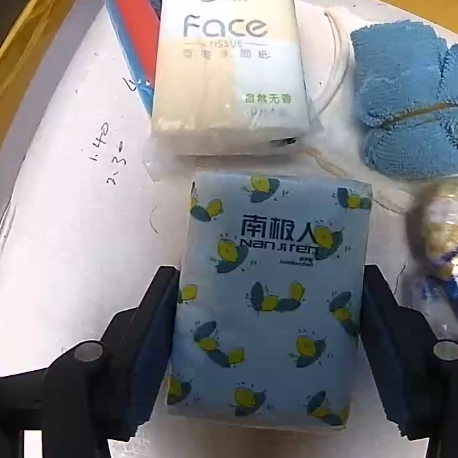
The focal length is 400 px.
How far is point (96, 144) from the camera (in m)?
0.145
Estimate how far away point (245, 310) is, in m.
0.101
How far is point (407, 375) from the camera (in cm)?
7.1
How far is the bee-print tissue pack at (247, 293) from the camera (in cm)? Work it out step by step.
True span ≈ 5.0 cm
Endpoints: (179, 285), (360, 308)
Apparent span = √((360 − 179)² + (308 − 285)²) = 182 px
Depth = focal length × true span ÷ apparent span = 400 × 5.0 ÷ 182 = 11.0 cm
